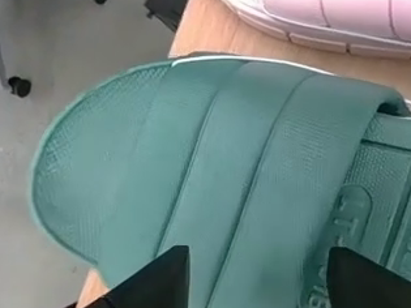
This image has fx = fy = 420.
Query: Determine the distance from point (295, 250) to the teal slipper located at (233, 175). In mm, please. No need to be exact. Tell me briefly.
Result: ~31 millimeters
Query: I need the actual distance from point (59, 16) to point (273, 2), not the on-screen one. In mm, please. No need to be exact. Tell me briefly.
Result: Just about 1337 millimeters.
Query: How far does the camera sit from the teal slipper located at (233, 175)? In mm, please. No need to be exact. Tell me briefly.
Result: Roughly 135 millimeters.
Query: Along the viewing direction, how far away is point (273, 2)? In mm, please. No need to be exact. Tell me briefly.
Result: Around 153 millimeters.
Query: Estimate how far point (360, 169) lies from point (138, 171) in the physical scene. In mm, please. No need to be exact. Tell me briefly.
Result: Around 76 millimeters, point to point.
Query: i need the depth for point (360, 169)
In mm, please. No need to be exact. Tell me briefly.
Result: 123 millimeters, roughly.
Query: Report the depth value at point (393, 171). In mm, please. No need to be exact. Tell me briefly.
Result: Looks like 120 millimeters.
Query: Between point (236, 117) and point (59, 16), which is further from where the shot was taken? Answer in a sentence.
Result: That's point (59, 16).
